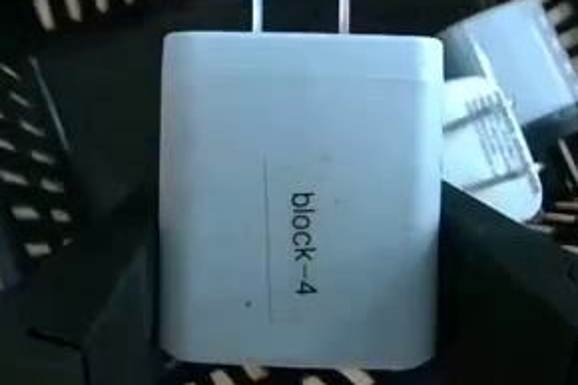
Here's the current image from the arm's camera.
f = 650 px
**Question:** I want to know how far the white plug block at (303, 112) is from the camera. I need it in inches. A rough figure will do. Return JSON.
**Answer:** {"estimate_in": 4}

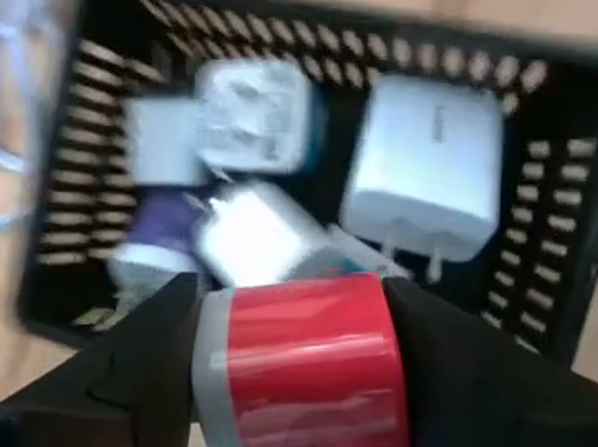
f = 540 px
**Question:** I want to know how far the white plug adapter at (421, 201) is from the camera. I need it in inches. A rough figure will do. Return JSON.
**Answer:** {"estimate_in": 6}

